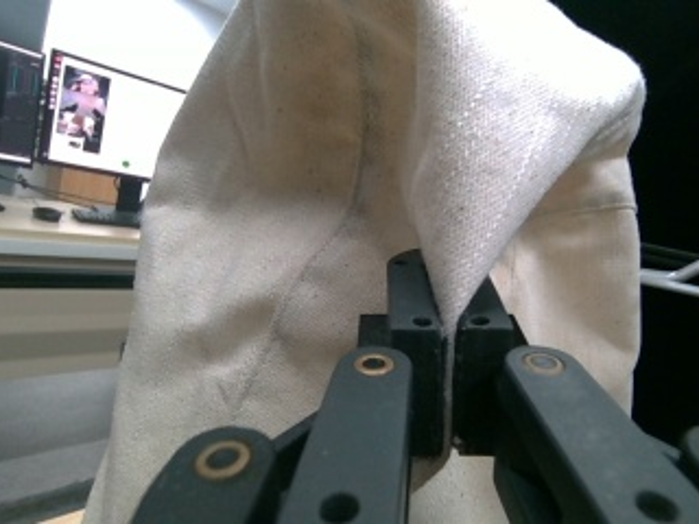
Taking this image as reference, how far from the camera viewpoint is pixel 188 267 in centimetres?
14.8

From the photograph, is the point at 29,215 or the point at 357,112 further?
the point at 29,215

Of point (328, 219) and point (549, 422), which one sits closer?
point (549, 422)

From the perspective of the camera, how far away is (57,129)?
154.8cm

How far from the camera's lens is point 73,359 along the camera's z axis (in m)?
1.44

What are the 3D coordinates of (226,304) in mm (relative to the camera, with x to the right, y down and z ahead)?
(-36, 12, 142)

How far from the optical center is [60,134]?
5.116 ft

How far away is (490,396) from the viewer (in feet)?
0.27

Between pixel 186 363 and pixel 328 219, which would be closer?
pixel 186 363

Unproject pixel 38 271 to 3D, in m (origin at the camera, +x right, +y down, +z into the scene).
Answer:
(-0.661, 0.021, 1.053)

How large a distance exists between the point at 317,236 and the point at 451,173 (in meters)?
0.07

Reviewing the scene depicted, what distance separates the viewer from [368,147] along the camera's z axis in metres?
0.16

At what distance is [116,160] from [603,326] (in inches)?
71.97

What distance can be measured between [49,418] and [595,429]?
6.745 feet

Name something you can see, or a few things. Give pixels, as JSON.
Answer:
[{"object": "hat", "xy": [378, 184]}]

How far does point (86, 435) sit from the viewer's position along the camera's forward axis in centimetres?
166.3

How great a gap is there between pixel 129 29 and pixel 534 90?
2.39 meters

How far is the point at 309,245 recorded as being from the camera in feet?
0.50
